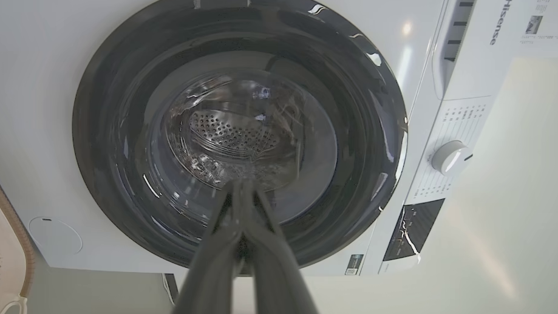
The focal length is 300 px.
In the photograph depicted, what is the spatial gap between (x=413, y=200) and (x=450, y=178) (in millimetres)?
71

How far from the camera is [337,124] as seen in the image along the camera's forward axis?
0.448 m

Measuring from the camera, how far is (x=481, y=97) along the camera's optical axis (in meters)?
0.454

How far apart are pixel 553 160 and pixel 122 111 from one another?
988mm

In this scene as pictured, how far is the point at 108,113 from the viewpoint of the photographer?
15.67 inches

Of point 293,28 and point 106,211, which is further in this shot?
point 106,211

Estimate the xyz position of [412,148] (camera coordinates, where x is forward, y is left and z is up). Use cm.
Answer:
(49.0, -20.7, 1.4)

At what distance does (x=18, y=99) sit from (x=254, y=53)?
1.212 feet

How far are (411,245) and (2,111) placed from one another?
2.532 feet

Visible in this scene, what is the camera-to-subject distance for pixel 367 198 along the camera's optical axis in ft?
1.599

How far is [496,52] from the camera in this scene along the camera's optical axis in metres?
0.421

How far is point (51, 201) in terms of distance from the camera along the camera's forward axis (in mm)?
513

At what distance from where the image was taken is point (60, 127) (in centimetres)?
43.0

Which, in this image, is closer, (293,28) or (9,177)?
(293,28)

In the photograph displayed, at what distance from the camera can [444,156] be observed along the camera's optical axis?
497mm

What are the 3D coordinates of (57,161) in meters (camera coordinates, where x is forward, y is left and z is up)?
(0.463, 0.378, -0.008)

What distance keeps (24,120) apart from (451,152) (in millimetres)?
678

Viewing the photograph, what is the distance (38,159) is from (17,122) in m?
0.072

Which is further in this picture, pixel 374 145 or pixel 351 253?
pixel 351 253

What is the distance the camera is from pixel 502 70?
17.17 inches

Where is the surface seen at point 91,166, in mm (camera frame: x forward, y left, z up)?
(437, 295, -15)
